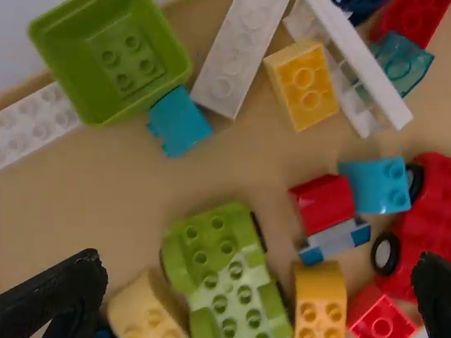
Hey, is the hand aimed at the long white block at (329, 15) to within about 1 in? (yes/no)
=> no
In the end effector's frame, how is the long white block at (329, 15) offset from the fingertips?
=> 1.6 in to the right, then 2.5 in up, then 4.8 in forward
